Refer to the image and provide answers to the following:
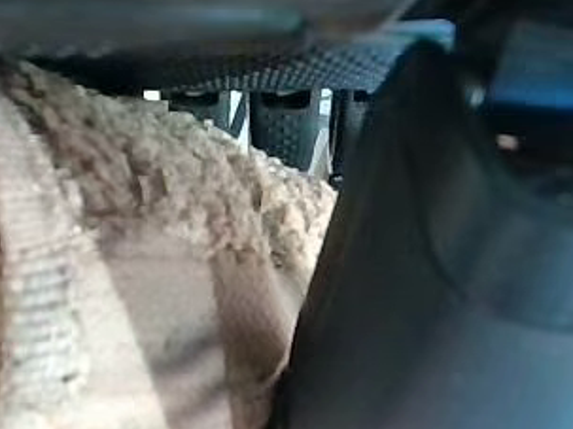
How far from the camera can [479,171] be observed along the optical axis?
2.22 inches

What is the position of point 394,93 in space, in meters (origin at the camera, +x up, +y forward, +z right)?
(0.013, 0.063, 0.011)

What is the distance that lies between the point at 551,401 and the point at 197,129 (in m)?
0.058

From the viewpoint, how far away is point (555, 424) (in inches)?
2.62

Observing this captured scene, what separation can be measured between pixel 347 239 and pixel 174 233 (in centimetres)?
2.5

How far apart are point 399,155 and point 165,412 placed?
49mm

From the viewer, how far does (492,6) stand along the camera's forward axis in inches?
2.30

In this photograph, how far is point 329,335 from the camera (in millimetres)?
77

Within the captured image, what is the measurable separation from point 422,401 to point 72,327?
0.153 ft

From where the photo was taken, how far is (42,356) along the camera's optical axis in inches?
2.95

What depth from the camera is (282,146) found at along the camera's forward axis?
0.404ft

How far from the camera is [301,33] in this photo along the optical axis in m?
0.062

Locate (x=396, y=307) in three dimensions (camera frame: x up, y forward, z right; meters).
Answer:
(-0.011, 0.066, 0.012)

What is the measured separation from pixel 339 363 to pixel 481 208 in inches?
1.18

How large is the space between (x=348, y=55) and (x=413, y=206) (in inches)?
0.98

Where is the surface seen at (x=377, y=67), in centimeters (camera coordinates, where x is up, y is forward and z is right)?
(2.0, 8.0, 1.2)

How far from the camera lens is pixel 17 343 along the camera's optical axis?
74 mm

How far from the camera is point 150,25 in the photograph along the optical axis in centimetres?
6.1
